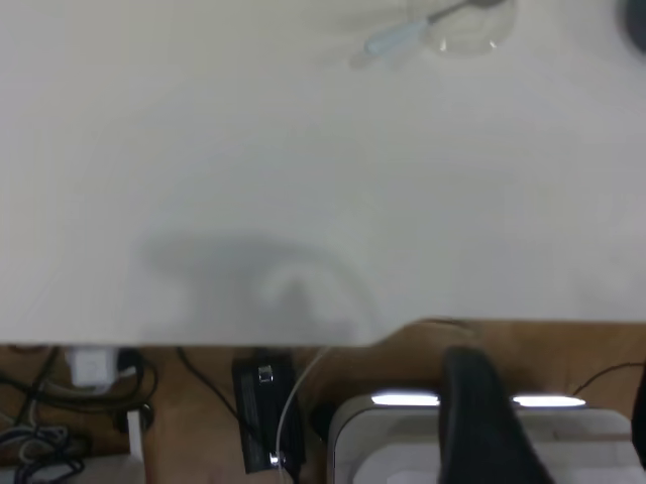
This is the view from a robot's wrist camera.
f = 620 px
Kindly provide the distance between the black box at (264, 403) and the surface at (491, 185). In inches, please.
33.6
Kindly provide the distance between the surface at (303, 261) and the surface at (260, 342). In inches, please.
2.9
Kindly provide the distance between the surface at (399, 77) and the surface at (351, 282). In inches, please.
6.9
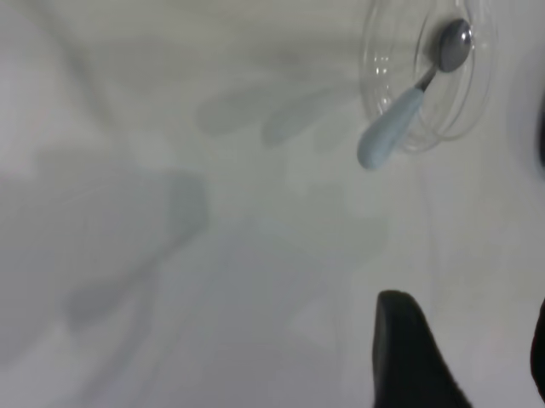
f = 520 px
Kindly provide the distance between the surface at (139, 192) and the surface at (118, 288). In inches, please.
1.4
Kindly provide the distance between the surface at (404, 43) and the surface at (366, 53). In inches, please.
1.2
Kindly provide the distance between the surface at (231, 14) and the surface at (330, 86). In inches, please.
2.5
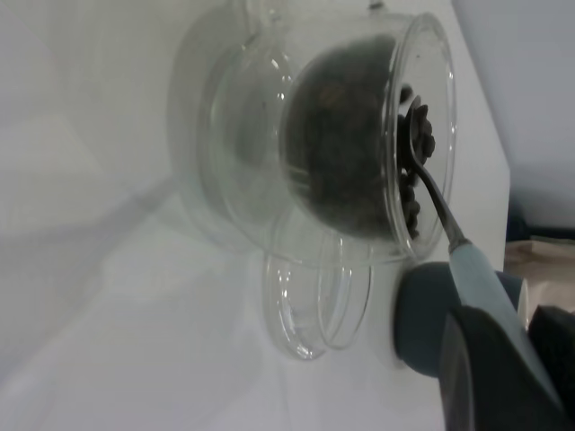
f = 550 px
Kindly provide the distance between the cup at (269, 135) and the surface at (519, 146). In inches, please.
28.1
Kindly provide the distance between the surface at (253, 161) and the surface at (57, 291). In inches, please.
4.4
Kindly provide the distance between the surface at (165, 338) and the surface at (466, 76). In inches, please.
20.8
